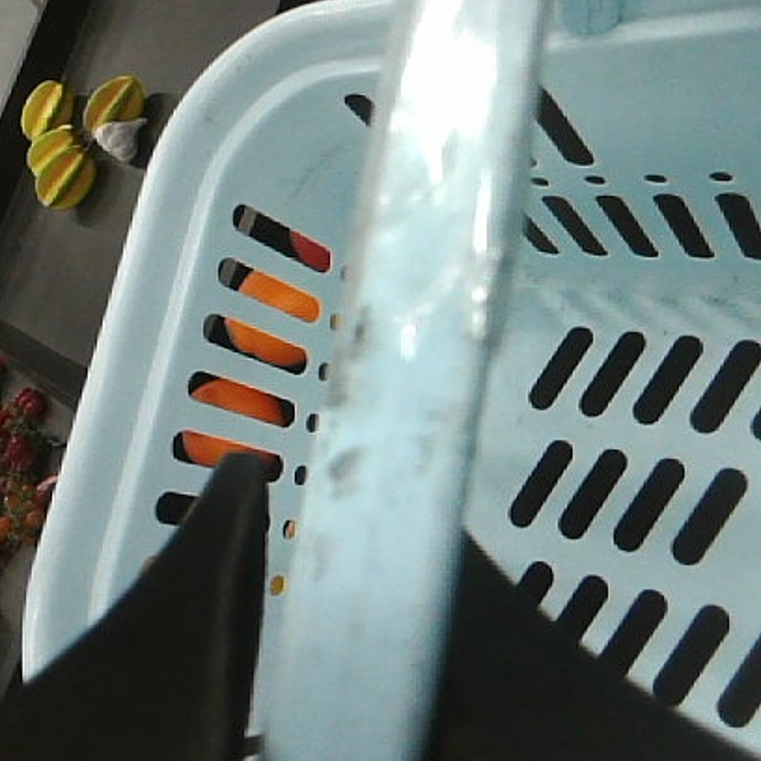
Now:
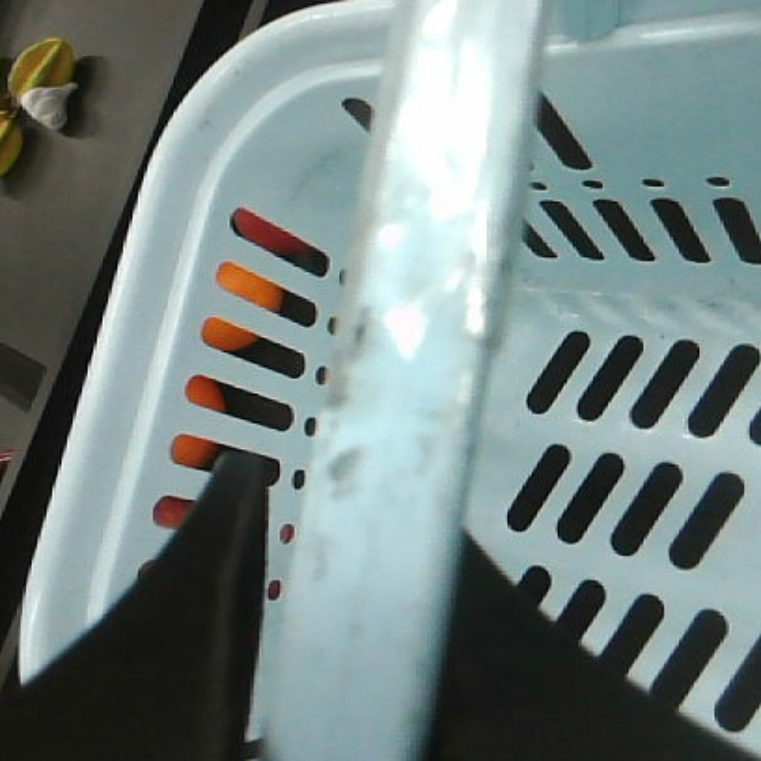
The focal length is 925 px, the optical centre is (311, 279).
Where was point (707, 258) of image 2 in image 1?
[710, 254]
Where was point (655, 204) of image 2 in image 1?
[658, 199]
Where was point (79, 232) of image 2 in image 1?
hidden
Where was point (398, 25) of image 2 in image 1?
moved
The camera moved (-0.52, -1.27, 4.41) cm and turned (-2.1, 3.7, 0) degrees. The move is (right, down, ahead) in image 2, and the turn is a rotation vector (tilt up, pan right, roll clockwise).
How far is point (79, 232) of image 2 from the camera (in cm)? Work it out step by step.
Same point in image 1: hidden, so can't triangulate
Depth: about 104.6 cm
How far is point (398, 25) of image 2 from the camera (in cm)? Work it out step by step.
Same point in image 1: it moved, so can't triangulate
Depth: about 9.0 cm
